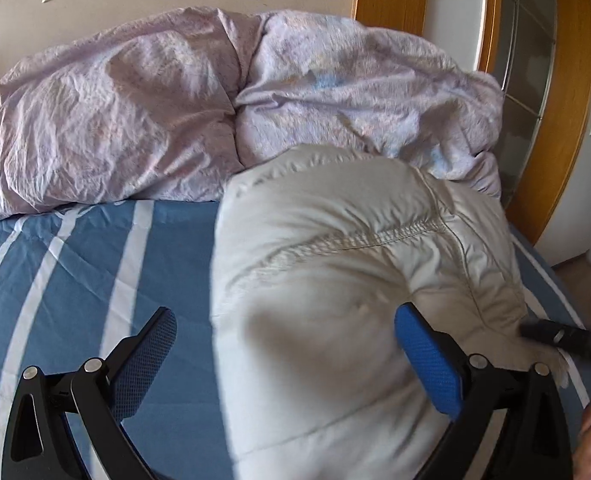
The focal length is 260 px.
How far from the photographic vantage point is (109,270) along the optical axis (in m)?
0.240

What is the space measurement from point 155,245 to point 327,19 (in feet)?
1.352

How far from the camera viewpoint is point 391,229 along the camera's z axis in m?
0.167

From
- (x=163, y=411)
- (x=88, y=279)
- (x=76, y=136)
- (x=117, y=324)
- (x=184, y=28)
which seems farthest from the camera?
(x=184, y=28)

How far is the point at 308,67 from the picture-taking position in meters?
0.325

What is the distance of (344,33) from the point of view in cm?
29.5

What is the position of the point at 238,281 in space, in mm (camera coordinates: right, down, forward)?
(-34, 25, 156)

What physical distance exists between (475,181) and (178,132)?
1.807 feet

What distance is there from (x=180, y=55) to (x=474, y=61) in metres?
0.659

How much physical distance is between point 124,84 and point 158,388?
1.203ft

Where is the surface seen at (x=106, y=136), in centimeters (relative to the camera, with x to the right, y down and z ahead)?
(-25.1, -13.6, 26.4)

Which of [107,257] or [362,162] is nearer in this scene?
[362,162]

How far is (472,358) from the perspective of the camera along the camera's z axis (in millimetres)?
65

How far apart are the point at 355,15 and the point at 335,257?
0.488 metres

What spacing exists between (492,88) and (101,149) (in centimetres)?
78.5

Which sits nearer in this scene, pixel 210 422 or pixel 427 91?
pixel 210 422

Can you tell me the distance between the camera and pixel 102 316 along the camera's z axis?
0.651 ft

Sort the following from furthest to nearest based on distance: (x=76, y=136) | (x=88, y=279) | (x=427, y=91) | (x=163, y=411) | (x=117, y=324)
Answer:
(x=427, y=91) > (x=76, y=136) > (x=88, y=279) > (x=117, y=324) > (x=163, y=411)

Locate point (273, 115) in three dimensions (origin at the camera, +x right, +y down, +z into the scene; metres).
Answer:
(-0.031, -0.180, 0.352)

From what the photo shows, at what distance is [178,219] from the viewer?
1.046ft

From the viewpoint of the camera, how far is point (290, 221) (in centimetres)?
16.2

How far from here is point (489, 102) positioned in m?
0.420

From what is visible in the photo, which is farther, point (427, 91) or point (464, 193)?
point (427, 91)
